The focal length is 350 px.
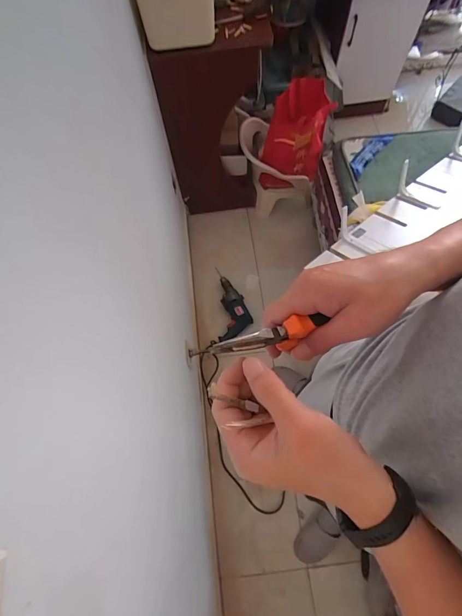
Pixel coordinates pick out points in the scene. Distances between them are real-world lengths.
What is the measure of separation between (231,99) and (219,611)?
6.173ft

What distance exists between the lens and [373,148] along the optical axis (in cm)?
135.5

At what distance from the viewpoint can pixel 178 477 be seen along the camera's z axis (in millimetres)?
1467

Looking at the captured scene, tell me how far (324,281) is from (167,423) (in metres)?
1.543

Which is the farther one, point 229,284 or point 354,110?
point 354,110

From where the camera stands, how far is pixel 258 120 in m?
1.614

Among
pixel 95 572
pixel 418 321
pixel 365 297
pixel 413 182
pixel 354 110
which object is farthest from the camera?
pixel 354 110

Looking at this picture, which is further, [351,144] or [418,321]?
[351,144]

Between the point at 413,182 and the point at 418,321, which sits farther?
the point at 413,182

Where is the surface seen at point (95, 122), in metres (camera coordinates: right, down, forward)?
(-0.591, -0.810, 1.550)

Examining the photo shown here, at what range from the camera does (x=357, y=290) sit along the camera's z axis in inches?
11.27

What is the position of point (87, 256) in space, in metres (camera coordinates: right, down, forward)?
(-0.707, -0.251, 1.742)

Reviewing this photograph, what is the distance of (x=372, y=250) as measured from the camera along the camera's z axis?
115.8 cm

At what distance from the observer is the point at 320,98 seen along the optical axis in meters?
1.376

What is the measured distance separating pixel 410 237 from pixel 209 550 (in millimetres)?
1284

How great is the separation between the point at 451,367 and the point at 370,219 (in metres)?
1.045

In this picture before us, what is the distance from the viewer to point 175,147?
173.2 centimetres

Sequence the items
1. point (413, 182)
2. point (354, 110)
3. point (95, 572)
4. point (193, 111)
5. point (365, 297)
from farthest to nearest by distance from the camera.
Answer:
point (354, 110), point (193, 111), point (413, 182), point (95, 572), point (365, 297)

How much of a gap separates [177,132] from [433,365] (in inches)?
65.29

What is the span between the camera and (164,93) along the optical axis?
4.531 feet

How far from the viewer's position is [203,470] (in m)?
1.520

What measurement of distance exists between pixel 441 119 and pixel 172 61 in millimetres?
1643

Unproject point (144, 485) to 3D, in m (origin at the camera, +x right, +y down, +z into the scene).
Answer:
(-0.338, 0.699, 1.395)
